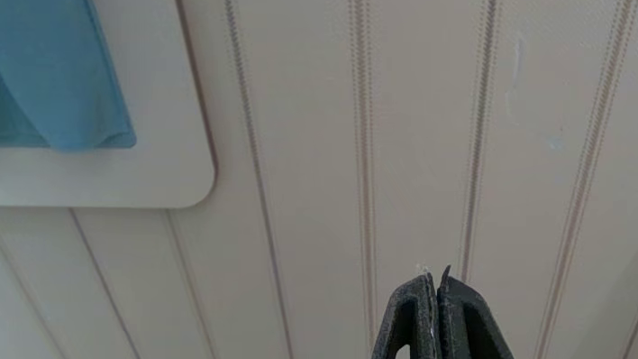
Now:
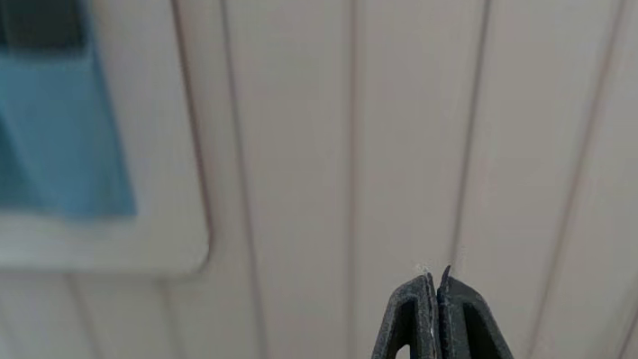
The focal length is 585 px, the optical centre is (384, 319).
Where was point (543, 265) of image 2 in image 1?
[575, 179]
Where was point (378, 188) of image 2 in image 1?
[392, 99]
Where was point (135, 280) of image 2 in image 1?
[142, 215]
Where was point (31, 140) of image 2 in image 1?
[14, 61]
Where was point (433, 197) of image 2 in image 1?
[453, 107]
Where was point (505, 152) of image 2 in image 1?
[532, 50]
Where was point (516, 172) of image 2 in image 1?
[545, 73]
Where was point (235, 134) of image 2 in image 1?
[234, 46]
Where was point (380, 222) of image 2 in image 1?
[396, 138]
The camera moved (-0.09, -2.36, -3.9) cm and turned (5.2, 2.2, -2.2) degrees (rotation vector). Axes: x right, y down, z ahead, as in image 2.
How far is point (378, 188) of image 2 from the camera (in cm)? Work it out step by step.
In image 1: (392, 99)
Lens distortion: small
Without the rotation = (392, 99) rotated by (-5.2, -2.2, 2.2) degrees = (377, 158)
Shift in y = 158 - 188 = -30 px
Pixels from centre = 158 - 319 = -161 px
Depth = (focal length * move down - pixels from centre * move ahead) / shift = (585 * (-2.36) - (-161) * (-3.9)) / (-30) = (-1380.6 - 627.9) / (-30) = -2008.5 / (-30) = 67.0 cm
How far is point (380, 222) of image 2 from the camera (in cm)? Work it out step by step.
In image 1: (396, 138)
Lens distortion: small
Without the rotation = (396, 138) rotated by (-5.2, -2.2, 2.2) degrees = (379, 195)
Shift in y = 195 - 222 = -27 px
Pixels from centre = 195 - 319 = -124 px
Depth = (focal length * move down - pixels from centre * move ahead) / shift = (585 * (-2.36) - (-124) * (-3.9)) / (-27) = (-1380.6 - 483.6) / (-27) = -1864.2 / (-27) = 69.0 cm
